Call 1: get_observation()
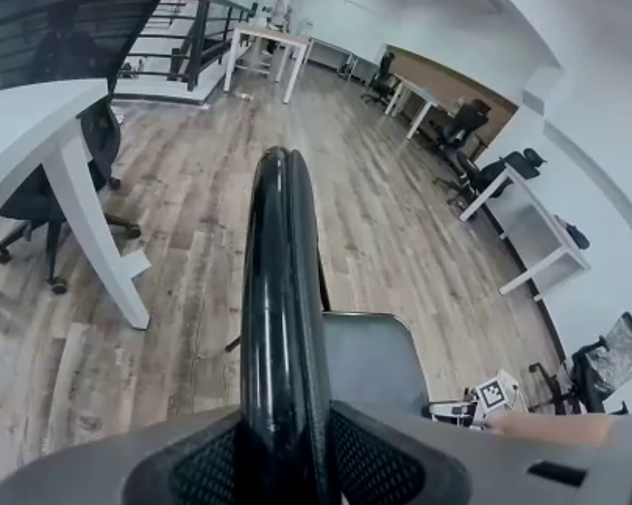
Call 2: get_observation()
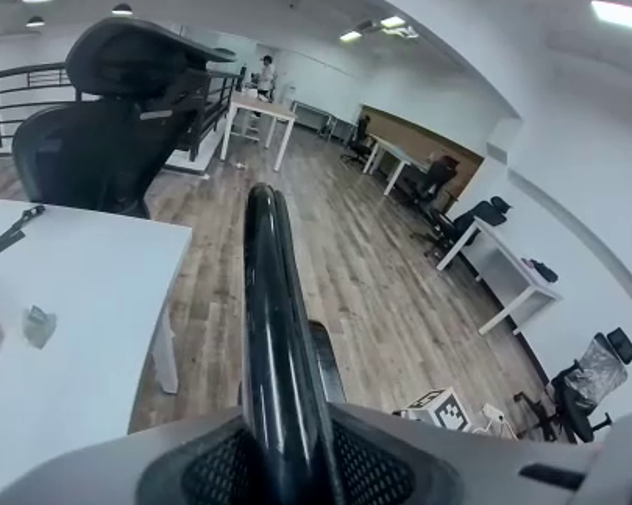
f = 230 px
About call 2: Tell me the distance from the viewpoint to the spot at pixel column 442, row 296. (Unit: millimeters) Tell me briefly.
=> Close to 2243 mm.
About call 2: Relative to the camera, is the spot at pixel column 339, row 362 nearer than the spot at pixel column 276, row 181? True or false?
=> True.
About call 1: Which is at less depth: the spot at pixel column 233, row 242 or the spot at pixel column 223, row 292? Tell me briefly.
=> The spot at pixel column 223, row 292.
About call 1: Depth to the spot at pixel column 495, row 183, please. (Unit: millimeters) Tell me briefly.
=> Roughly 2078 mm from the viewpoint.
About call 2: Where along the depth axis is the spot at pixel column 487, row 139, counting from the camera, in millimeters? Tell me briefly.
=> It's about 3164 mm away.
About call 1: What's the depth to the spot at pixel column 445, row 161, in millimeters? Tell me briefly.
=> 3742 mm.
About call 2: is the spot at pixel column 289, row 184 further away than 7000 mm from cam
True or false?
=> False.
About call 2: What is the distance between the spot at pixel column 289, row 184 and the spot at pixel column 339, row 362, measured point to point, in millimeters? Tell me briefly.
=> I get 2289 mm.
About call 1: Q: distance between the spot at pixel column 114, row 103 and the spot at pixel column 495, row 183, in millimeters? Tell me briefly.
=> They're about 3683 mm apart.
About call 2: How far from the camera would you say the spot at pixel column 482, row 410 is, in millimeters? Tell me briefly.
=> Approximately 1266 mm.
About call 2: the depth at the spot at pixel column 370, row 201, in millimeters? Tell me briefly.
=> Maybe 3643 mm.
